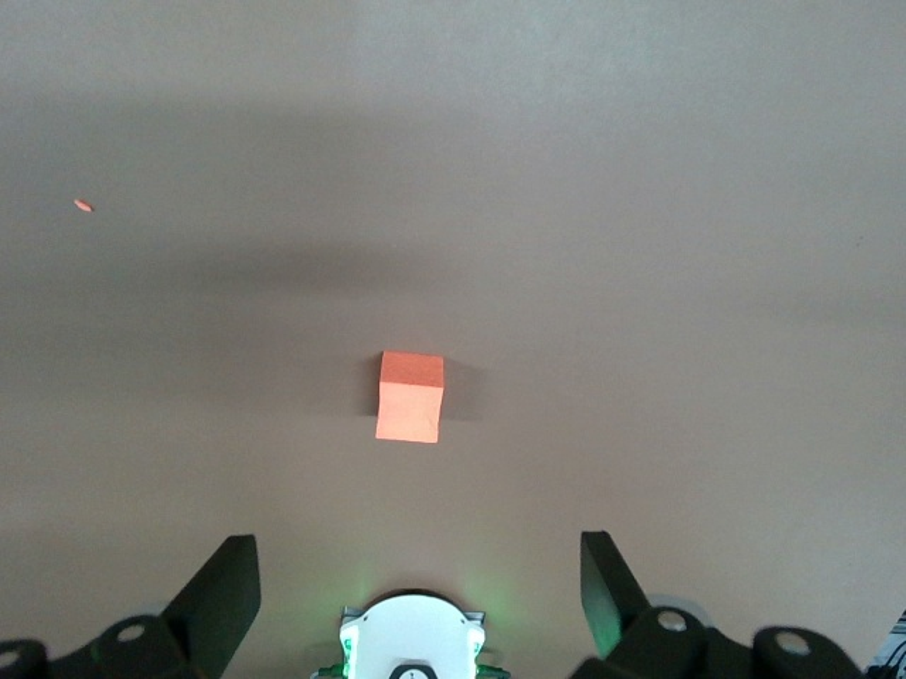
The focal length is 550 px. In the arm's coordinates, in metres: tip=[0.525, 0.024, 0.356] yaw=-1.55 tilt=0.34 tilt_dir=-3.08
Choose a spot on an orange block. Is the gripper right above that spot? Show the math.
Orange block: pixel (411, 398)
Where the gripper would land: (433, 231)
Gap right in the picture ≈ -0.024 m
Gap up in the picture ≈ -0.138 m
Picture right, in the arm's axes = (cos(yaw), sin(yaw)) = (cos(-1.55), sin(-1.55)) = (0.021, -1.000)
Picture up, in the arm's axes = (-sin(yaw), cos(yaw)) = (1.000, 0.021)
Move = gap right × picture right + gap up × picture up = -0.024 × (0.021, -1.000) + (-0.138) × (1.000, 0.021) = (-0.139, 0.021) m
Goal = tip + move = (0.525, 0.024) + (-0.139, 0.021) = (0.386, 0.045) m
Length of the move = √((-0.139)² + 0.021²) = 0.141 m
Lined up (within 0.02 m)? 0.141 ≥ 0.02, so no
